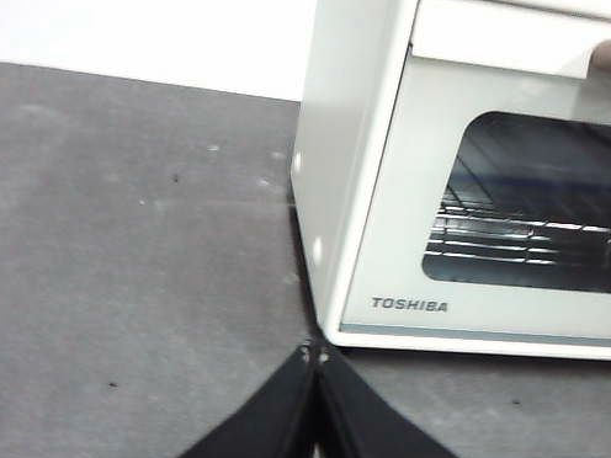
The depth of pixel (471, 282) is 11.0 in.
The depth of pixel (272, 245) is 16.1 in.
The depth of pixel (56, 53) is 26.9 in.
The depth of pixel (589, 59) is 8.7 in.
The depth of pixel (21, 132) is 20.2 in.
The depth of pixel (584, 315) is 11.8 in.
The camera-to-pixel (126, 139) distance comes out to 21.1 in.
